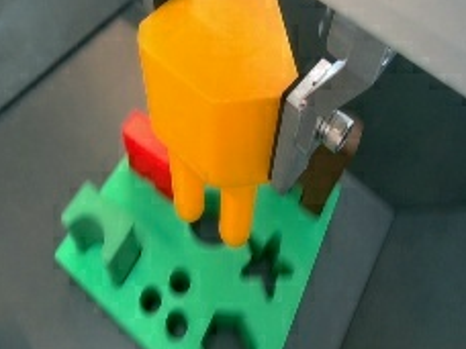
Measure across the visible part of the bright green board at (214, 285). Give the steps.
Real size ≈ 22.4 cm
Edge pixels: (72, 234), (293, 314)
Size in the image = √((293 - 72)² + (314 - 234)²) = 235 px
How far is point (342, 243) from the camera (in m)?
0.400
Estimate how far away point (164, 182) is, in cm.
34.0
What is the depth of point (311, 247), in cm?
34.4
